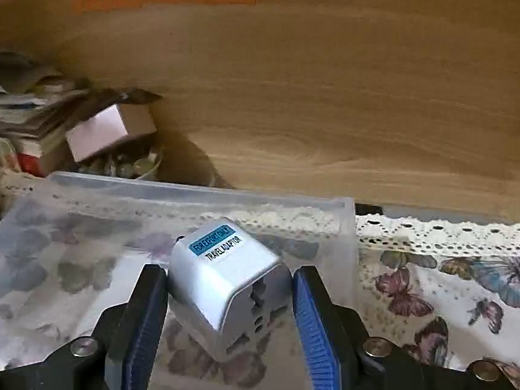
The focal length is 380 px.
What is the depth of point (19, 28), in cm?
39.7
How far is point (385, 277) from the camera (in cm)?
29.0
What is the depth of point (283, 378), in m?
0.22
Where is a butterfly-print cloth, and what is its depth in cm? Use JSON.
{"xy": [479, 298], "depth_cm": 25.5}
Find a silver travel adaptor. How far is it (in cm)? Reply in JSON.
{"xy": [231, 294], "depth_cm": 10.4}
